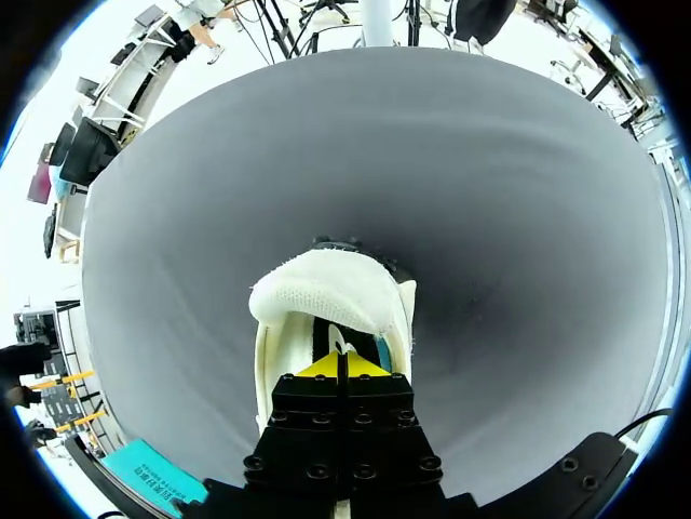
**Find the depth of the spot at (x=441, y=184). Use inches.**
6.6 in

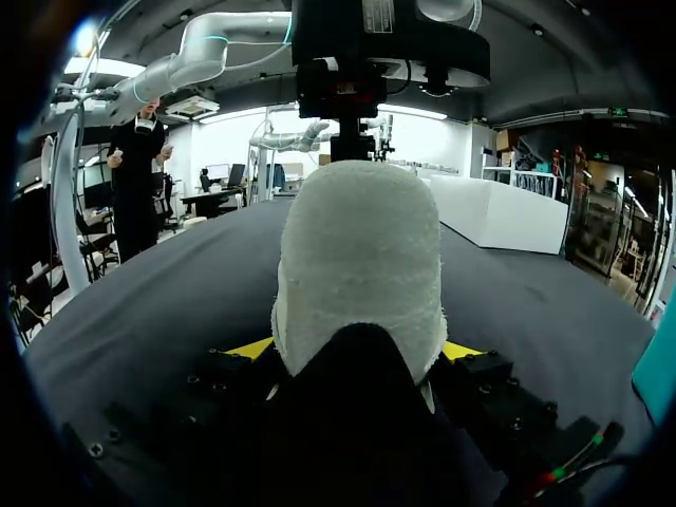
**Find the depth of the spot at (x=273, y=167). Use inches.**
76.0 in

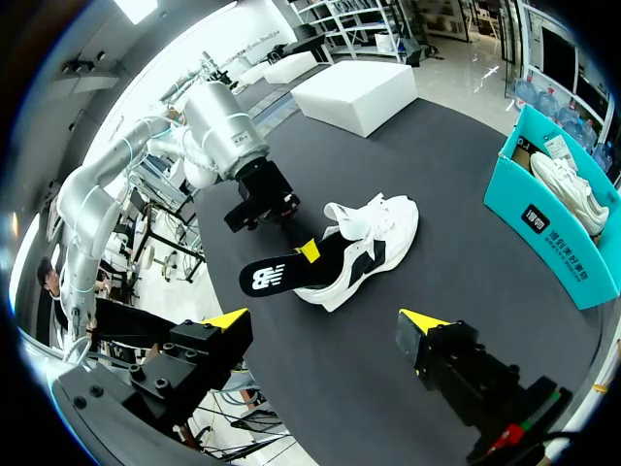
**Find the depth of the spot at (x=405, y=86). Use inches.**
19.6 in

